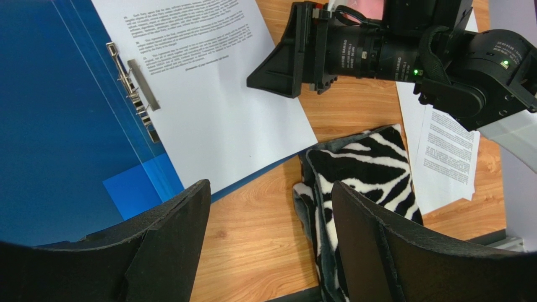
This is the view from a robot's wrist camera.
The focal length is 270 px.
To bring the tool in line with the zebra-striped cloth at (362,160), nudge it right.
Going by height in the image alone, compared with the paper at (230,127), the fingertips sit lower.
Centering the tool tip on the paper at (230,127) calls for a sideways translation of 2.5 inches left.
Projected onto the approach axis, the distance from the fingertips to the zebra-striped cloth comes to 8.1 inches.
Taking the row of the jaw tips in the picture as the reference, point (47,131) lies above it.
